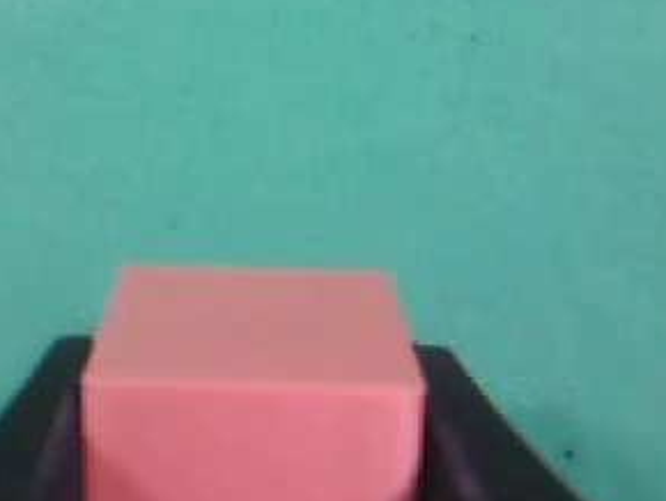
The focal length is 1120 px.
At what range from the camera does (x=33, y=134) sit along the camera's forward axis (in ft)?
0.499

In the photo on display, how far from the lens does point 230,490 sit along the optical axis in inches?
4.10

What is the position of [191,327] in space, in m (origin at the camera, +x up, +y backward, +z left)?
(-0.008, -0.113, 0.014)

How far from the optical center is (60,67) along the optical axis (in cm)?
15.2

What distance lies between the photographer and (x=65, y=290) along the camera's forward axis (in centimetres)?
15.2

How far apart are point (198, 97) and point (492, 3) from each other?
0.043 metres

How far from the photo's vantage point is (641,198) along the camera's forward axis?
156 millimetres

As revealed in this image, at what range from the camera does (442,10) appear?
0.155 metres

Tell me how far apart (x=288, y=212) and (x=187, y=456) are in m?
0.056

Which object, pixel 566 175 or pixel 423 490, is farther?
pixel 566 175

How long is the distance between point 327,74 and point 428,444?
0.065 m

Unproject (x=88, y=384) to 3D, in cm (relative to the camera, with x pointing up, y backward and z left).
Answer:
(-1.2, -10.4, 2.2)

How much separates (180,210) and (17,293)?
24 millimetres

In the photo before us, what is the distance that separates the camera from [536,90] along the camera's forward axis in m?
0.155

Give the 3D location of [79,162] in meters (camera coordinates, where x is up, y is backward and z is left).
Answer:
(0.012, -0.152, 0.035)

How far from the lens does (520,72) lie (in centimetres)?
15.5

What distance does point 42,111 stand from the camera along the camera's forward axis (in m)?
0.152

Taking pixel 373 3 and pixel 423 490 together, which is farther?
pixel 373 3

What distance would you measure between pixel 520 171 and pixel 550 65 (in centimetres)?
1.5

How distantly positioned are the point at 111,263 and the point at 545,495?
0.078 m
